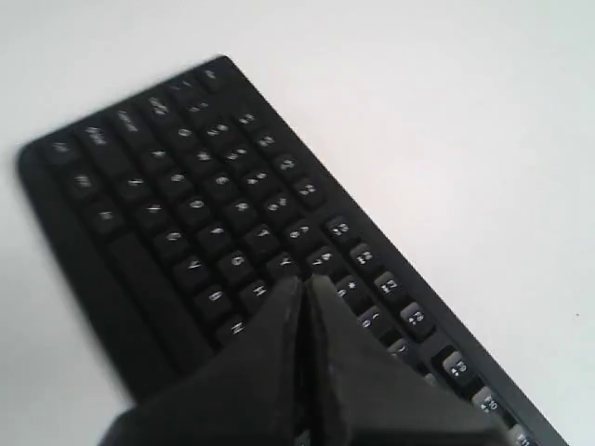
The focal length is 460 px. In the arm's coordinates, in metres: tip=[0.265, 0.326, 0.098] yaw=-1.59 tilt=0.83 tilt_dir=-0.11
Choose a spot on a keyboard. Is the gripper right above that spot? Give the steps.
Keyboard: at (180, 199)
Where the gripper would land: (271, 381)
Gap right in the image ≈ -0.052 m
Gap up in the image ≈ 0.086 m
Image right, in the arm's axes = (cos(yaw), sin(yaw)) = (cos(-1.59), sin(-1.59)) = (-0.019, -1.000)
Image up, in the arm's axes = (-sin(yaw), cos(yaw)) = (1.000, -0.019)
Move = gap right × image right + gap up × image up = -0.052 × (-0.019, -1.000) + 0.086 × (1.000, -0.019) = (0.087, 0.050) m
Goal = tip + move = (0.265, 0.326) + (0.087, 0.050) = (0.352, 0.376) m
Distance to move = √(0.087² + 0.050²) = 0.100 m
Lined up (within 0.02 m)? 0.100 ≥ 0.02, so no
